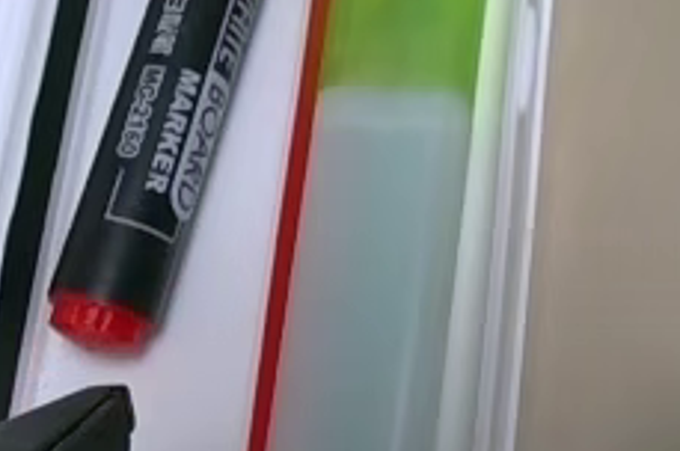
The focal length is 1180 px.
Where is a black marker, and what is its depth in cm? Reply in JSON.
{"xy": [144, 191], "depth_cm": 19.3}
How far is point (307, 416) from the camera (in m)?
0.184
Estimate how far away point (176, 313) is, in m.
0.196
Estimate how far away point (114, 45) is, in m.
0.212
